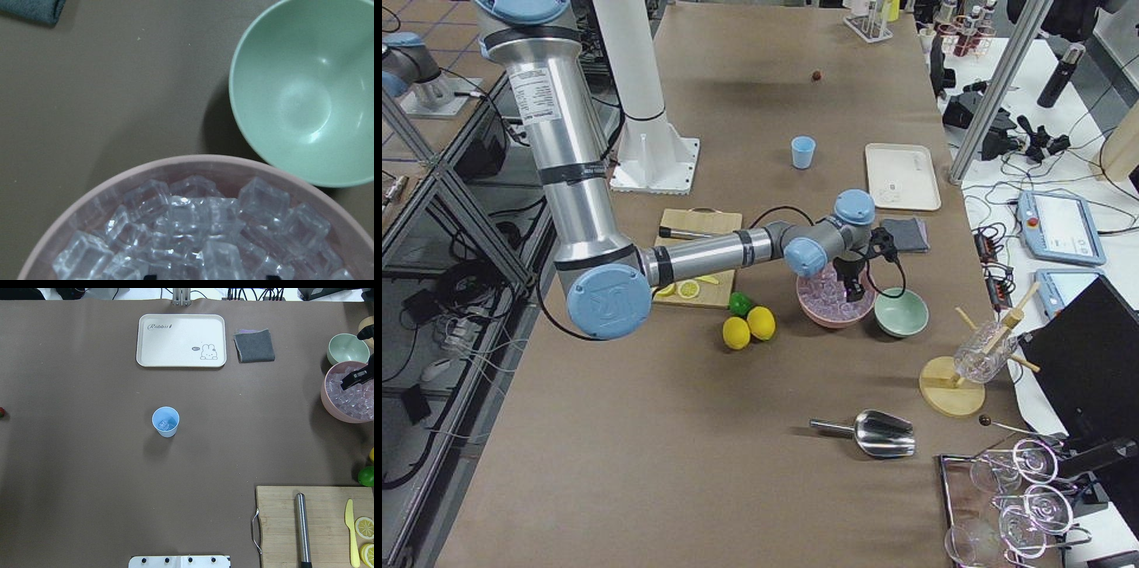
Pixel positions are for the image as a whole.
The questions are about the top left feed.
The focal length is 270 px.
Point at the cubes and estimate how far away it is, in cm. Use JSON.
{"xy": [193, 234], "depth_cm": 16.3}
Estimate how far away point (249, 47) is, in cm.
19.7
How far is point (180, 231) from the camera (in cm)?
16.3
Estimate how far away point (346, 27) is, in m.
0.20
